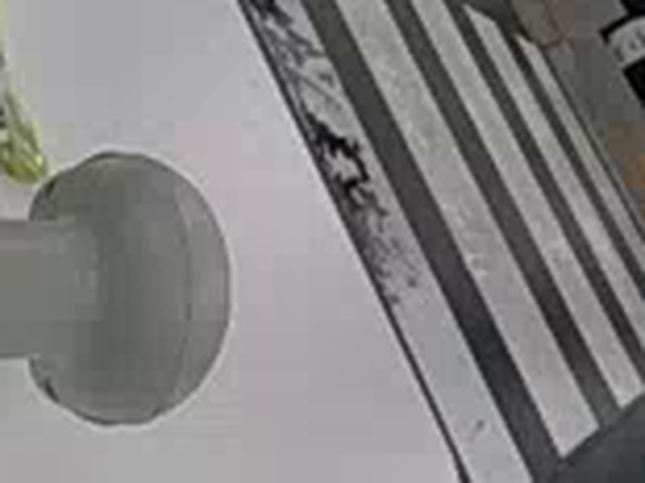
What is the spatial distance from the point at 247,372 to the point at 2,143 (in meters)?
0.184

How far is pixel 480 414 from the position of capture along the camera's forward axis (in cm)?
269.5

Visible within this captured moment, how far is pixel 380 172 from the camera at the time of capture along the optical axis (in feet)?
9.712

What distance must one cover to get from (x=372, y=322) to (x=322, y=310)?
0.058 metres

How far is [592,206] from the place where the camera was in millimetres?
5354

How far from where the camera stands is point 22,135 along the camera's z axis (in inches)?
14.72

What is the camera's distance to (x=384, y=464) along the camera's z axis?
545 mm

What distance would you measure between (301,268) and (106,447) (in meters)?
0.231

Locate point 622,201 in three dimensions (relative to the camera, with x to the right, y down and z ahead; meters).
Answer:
(1.892, -0.245, 6.128)

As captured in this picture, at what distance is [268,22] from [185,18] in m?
2.251

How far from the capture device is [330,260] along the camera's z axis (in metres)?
0.613

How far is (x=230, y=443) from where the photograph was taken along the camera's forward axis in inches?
17.16

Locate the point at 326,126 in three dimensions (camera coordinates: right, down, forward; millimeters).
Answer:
(0, -343, 2772)

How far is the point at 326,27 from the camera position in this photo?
3188 mm

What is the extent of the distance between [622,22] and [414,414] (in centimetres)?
887.4

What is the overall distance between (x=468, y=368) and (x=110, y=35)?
237.4 centimetres

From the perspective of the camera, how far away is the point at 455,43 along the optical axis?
454.8cm

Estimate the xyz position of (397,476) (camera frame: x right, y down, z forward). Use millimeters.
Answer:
(43, 143, 550)
